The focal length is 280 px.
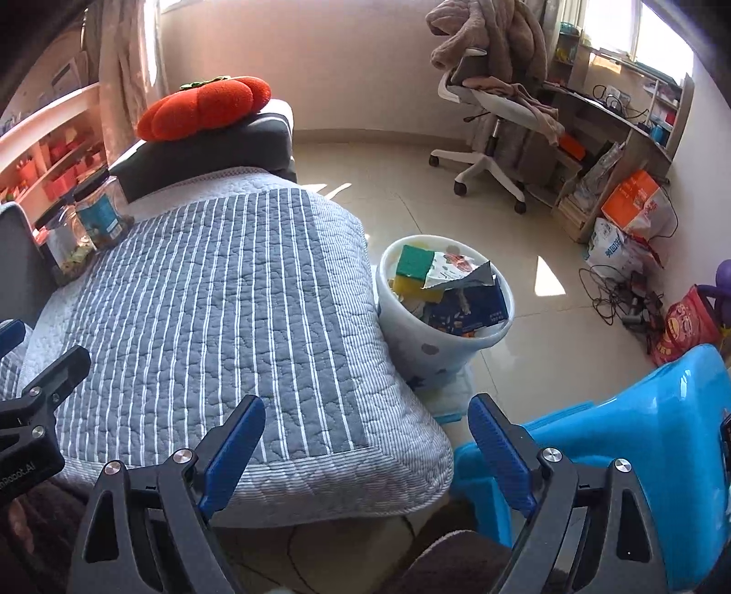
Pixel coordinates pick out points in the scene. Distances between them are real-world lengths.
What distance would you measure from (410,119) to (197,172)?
1.398 metres

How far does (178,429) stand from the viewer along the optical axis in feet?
0.768

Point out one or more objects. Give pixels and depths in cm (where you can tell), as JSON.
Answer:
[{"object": "striped grey quilt", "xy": [219, 292], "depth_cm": 34.7}, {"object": "green-and-yellow sponge", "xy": [414, 262], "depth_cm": 33.9}, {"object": "office chair", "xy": [494, 114]}, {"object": "white bin", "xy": [424, 342], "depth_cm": 30.6}, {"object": "blue plastic stool", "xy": [640, 438]}, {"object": "dark blue carton", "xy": [475, 309], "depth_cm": 32.2}]

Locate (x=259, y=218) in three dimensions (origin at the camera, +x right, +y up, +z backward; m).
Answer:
(-0.191, 0.183, -0.450)

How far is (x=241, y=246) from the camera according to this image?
1.331 ft

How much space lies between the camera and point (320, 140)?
1.411 m

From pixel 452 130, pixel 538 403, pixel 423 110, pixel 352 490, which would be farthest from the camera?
pixel 452 130

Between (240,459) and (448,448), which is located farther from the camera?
(448,448)

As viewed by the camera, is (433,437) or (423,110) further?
(423,110)

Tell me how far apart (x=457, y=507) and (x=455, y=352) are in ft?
1.105

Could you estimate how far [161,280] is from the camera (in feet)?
1.160

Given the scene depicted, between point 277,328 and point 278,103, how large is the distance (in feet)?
2.973

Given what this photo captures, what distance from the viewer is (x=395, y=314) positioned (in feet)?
1.006

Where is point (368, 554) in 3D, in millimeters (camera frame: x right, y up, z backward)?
(3, -417, -375)

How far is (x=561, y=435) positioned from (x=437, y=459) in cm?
15.7

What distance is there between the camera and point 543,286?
0.844 metres

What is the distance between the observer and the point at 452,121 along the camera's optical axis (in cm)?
140.7

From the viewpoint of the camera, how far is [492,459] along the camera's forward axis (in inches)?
3.30
